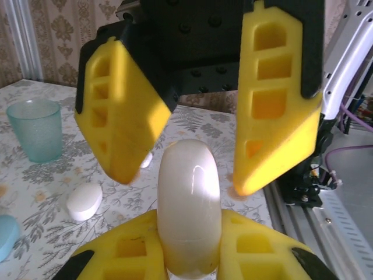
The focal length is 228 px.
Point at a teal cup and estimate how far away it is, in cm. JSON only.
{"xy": [36, 128], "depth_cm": 36.0}
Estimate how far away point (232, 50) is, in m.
0.122
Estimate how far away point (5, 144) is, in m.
0.440
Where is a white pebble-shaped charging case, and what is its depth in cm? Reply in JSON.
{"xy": [189, 175], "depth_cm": 6.7}
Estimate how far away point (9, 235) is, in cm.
26.9
